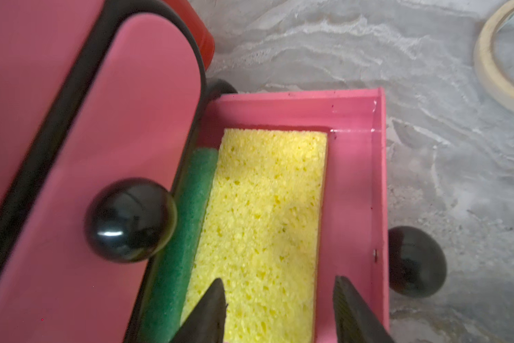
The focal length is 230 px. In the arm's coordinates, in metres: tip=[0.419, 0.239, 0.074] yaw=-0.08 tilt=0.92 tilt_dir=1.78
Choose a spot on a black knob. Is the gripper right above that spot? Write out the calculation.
Black knob: at (131, 216)
Where the gripper would land: (308, 285)
Error right in the image ≈ -0.047 m
Error up in the image ≈ 0.024 m
Image right, in the arm's axes = (cos(yaw), sin(yaw)) = (cos(-0.08), sin(-0.08)) = (0.997, -0.080)
Image up, in the arm's axes = (-sin(yaw), cos(yaw)) = (0.080, 0.997)
Move = error right * image right + error up * image up = -0.047 * (0.997, -0.080) + 0.024 * (0.080, 0.997) = (-0.045, 0.028) m
Goal = tip + move = (0.419, 0.239) + (-0.045, 0.028) = (0.374, 0.267) m
Distance to move = sqrt((-0.045)^2 + 0.028^2) = 0.053 m
Lined up (within 0.02 m)? 0.053 >= 0.02, so no
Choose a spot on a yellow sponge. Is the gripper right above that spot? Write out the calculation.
Yellow sponge: at (259, 234)
Where the gripper would land: (308, 285)
Error right in the image ≈ -0.029 m
Error up in the image ≈ 0.026 m
Image right, in the arm's axes = (cos(yaw), sin(yaw)) = (cos(-0.08), sin(-0.08)) = (0.997, -0.080)
Image up, in the arm's axes = (-sin(yaw), cos(yaw)) = (0.080, 0.997)
Move = error right * image right + error up * image up = -0.029 * (0.997, -0.080) + 0.026 * (0.080, 0.997) = (-0.027, 0.028) m
Goal = tip + move = (0.419, 0.239) + (-0.027, 0.028) = (0.392, 0.267) m
Distance to move = sqrt((-0.027)^2 + 0.028^2) = 0.039 m
Lined up (within 0.02 m)? 0.039 >= 0.02, so no
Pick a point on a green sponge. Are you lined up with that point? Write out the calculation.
Green sponge: at (161, 321)
Where the gripper would land: (308, 285)
Error right in the image ≈ -0.085 m
Error up in the image ≈ -0.019 m
Image right, in the arm's axes = (cos(yaw), sin(yaw)) = (cos(-0.08), sin(-0.08)) = (0.997, -0.080)
Image up, in the arm's axes = (-sin(yaw), cos(yaw)) = (0.080, 0.997)
Move = error right * image right + error up * image up = -0.085 * (0.997, -0.080) + (-0.019) * (0.080, 0.997) = (-0.086, -0.012) m
Goal = tip + move = (0.419, 0.239) + (-0.086, -0.012) = (0.333, 0.227) m
Distance to move = sqrt((-0.086)^2 + (-0.012)^2) = 0.087 m
Lined up (within 0.02 m)? 0.087 >= 0.02, so no
